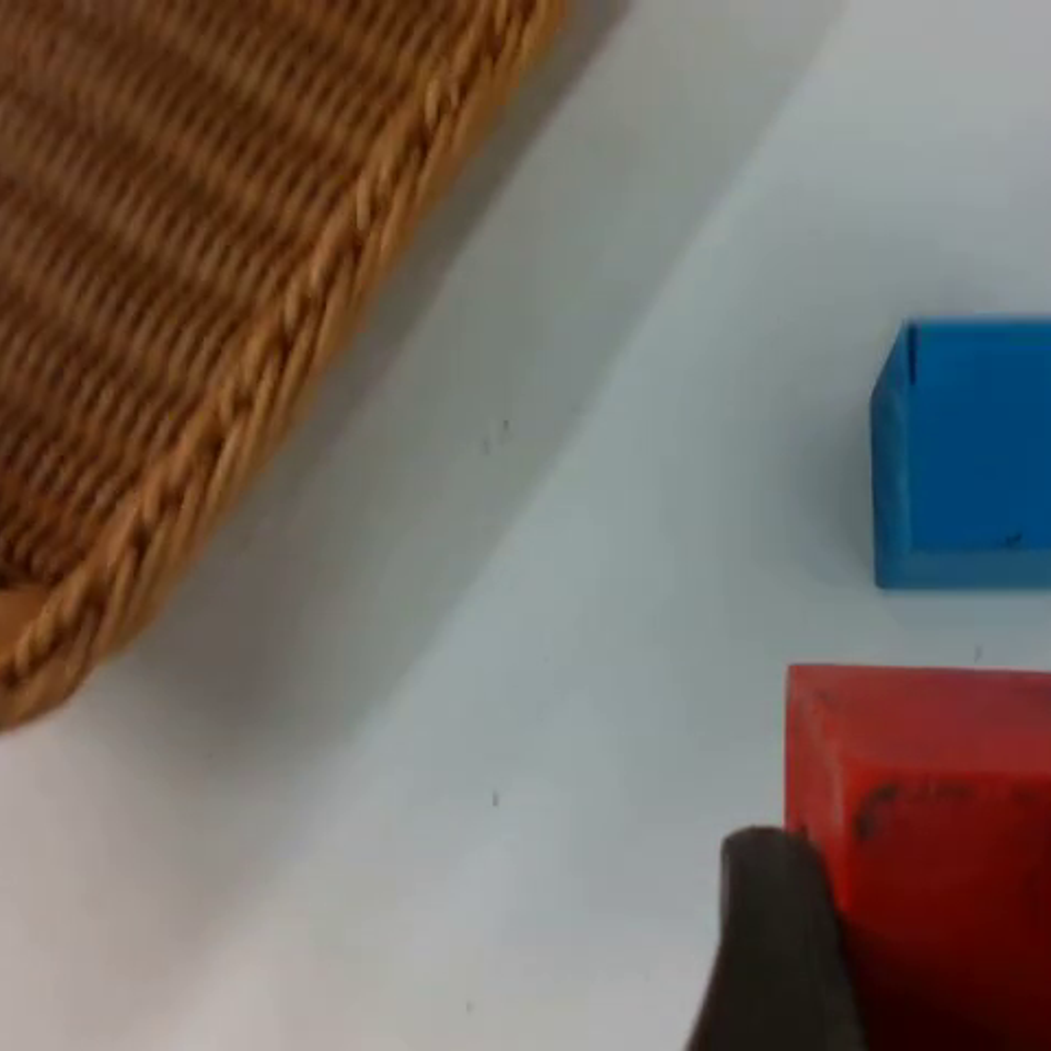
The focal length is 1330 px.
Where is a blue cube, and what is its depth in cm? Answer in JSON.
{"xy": [1012, 452], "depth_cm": 27.8}
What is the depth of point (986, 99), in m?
0.347
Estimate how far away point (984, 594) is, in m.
0.322
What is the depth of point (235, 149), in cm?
34.2
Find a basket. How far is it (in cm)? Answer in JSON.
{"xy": [174, 285], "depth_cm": 33.5}
